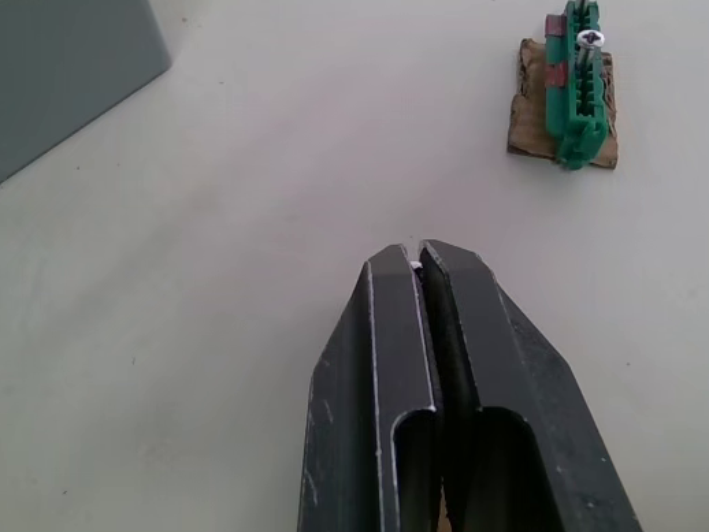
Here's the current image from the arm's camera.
Q: What's the depth to the spot at pixel [41, 229]?
A: approx. 13.5 cm
Q: Is the spot at pixel [270, 131] farther from the camera than the spot at pixel [100, 400], or is it the other way around?
A: the spot at pixel [270, 131]
Q: depth of the spot at pixel [258, 205]
A: approx. 13.5 cm
Q: i need the depth for the spot at pixel [222, 249]
A: approx. 13.0 cm
Q: dist the spot at pixel [100, 400] to the spot at pixel [41, 229]?
A: approx. 5.1 cm
Q: In three-dimensional space, how far apart are the spot at pixel [270, 131] and the spot at pixel [258, 205]?
A: approx. 2.5 cm
Q: how far away is the spot at pixel [188, 170] from the camera in this shot
A: approx. 14.2 cm
